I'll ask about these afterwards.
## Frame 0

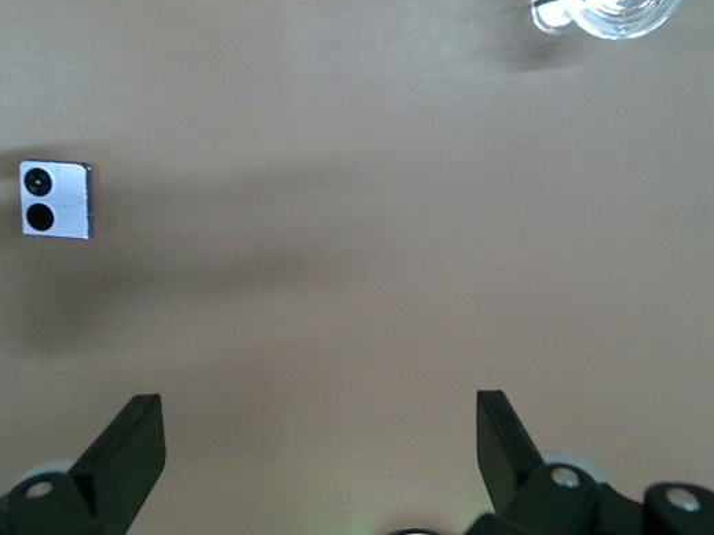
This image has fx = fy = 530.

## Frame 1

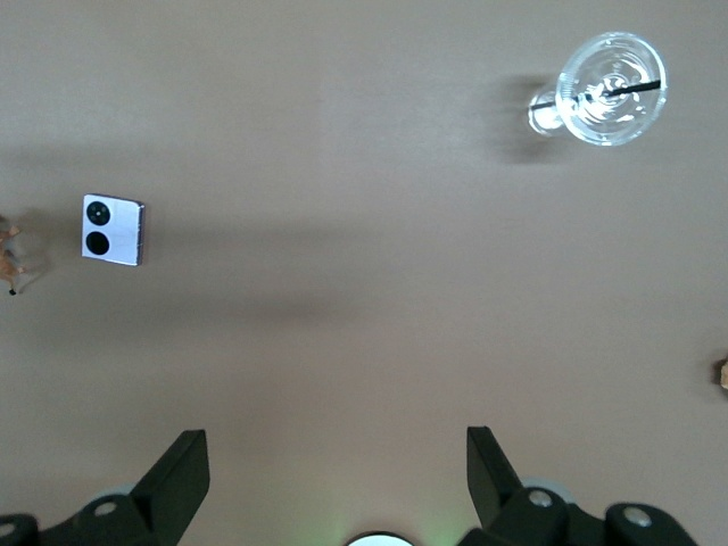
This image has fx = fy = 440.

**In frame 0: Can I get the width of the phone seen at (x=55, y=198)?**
8.0 cm

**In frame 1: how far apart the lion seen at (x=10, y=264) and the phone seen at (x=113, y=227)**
16.6 cm

